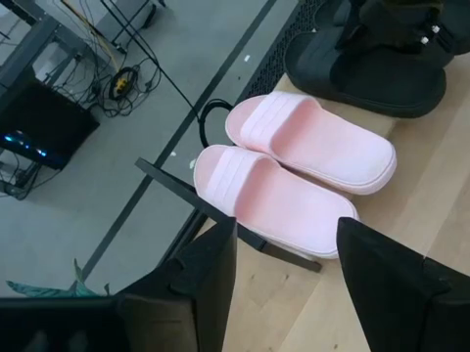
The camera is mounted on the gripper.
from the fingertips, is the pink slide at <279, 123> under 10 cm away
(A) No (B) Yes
A

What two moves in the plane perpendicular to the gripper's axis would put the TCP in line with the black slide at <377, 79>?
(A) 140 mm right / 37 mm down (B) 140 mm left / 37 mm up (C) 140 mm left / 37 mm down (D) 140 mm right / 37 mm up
D

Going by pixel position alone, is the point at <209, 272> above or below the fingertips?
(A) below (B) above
A

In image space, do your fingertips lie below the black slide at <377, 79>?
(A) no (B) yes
B

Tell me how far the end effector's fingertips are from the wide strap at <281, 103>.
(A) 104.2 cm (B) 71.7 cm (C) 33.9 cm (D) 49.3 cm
C

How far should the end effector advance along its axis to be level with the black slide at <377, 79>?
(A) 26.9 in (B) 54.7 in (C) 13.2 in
C

